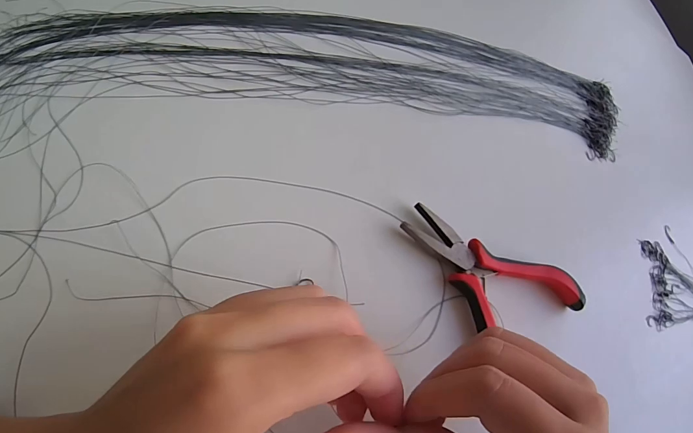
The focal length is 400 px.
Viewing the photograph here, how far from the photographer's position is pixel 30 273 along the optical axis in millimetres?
159

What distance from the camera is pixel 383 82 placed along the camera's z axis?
0.237 meters

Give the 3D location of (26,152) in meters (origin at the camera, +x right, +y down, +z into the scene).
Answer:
(-0.186, -0.046, 0.179)

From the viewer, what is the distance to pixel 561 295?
0.689 ft

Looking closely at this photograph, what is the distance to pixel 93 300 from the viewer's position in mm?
163

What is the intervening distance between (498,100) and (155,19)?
9.37 inches

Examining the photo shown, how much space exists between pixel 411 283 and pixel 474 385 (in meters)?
0.091

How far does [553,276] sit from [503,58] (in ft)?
0.536

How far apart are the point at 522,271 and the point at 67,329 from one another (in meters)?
0.240

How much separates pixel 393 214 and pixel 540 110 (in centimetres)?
15.4

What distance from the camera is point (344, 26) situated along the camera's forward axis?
248 mm

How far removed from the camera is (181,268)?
0.177m

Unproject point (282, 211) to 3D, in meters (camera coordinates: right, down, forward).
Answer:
(-0.031, -0.003, 0.197)

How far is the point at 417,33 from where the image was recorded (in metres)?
0.260

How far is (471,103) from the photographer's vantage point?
247mm

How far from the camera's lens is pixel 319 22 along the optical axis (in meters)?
0.246

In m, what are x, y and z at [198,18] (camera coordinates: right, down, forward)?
(-0.093, -0.138, 0.232)
